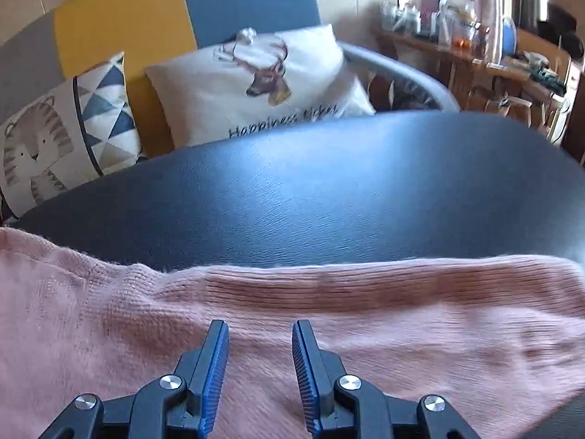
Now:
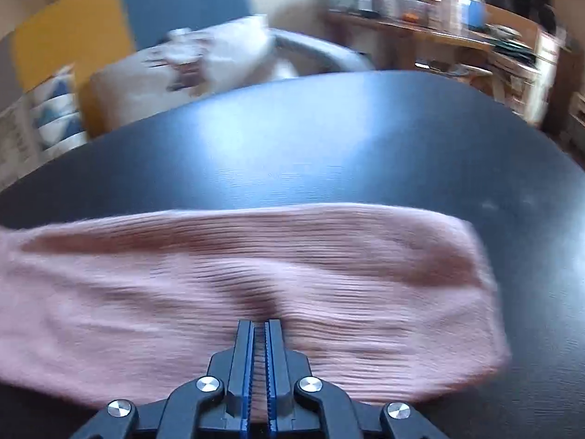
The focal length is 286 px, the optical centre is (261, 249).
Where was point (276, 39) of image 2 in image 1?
[345, 53]
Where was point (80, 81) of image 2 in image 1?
[131, 74]
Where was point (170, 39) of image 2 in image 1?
[239, 39]
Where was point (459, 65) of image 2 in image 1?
[502, 95]
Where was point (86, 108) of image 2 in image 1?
[137, 105]
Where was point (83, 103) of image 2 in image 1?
[133, 100]
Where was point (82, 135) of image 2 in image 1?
[135, 134]
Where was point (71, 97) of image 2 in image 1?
[123, 89]
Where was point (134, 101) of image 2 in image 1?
[207, 101]
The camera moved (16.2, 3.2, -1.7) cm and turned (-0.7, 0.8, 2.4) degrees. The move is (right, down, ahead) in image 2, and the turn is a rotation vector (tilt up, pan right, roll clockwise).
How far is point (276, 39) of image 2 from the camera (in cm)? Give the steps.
In image 1: (345, 53)
Lens distortion: too large to triangulate
Estimated depth: about 62.3 cm
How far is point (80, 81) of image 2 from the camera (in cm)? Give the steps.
In image 1: (131, 74)
Lens distortion: too large to triangulate
Estimated depth: about 59.6 cm
